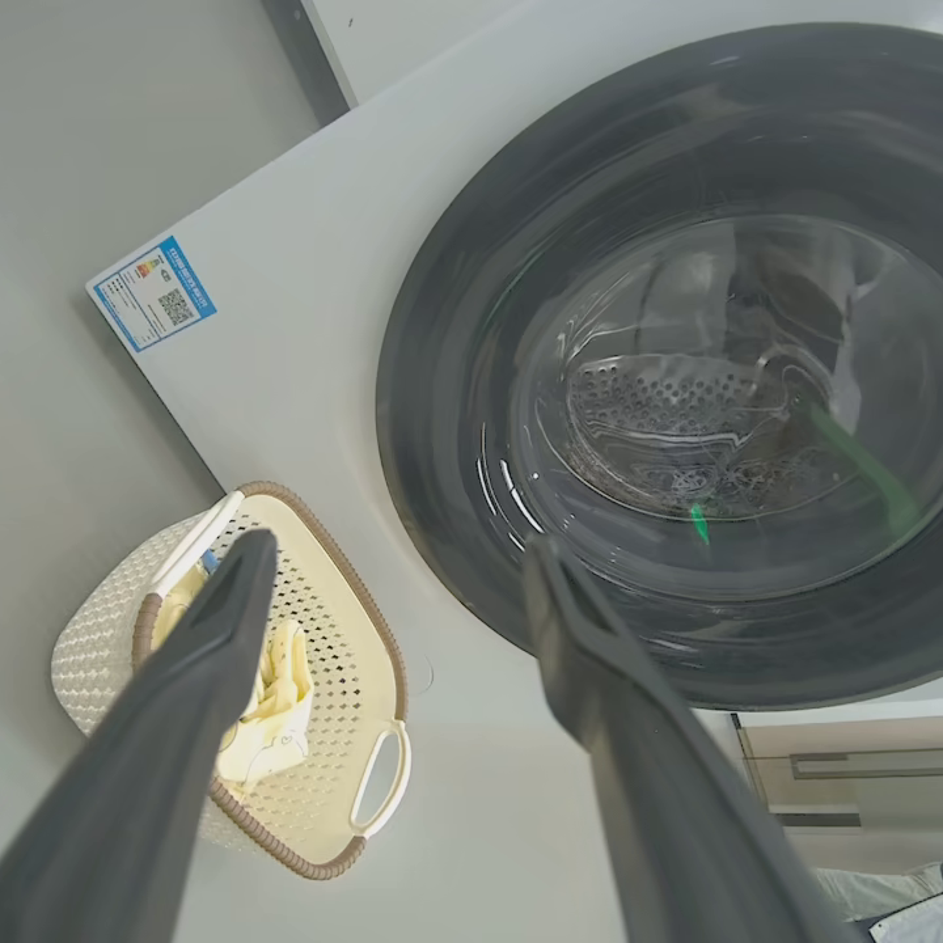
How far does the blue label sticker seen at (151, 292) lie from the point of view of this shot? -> 49.7 centimeters
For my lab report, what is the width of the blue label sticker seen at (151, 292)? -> 6.2 centimeters
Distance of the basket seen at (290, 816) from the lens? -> 56.6 centimeters
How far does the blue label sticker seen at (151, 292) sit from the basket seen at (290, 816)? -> 45.8 centimeters
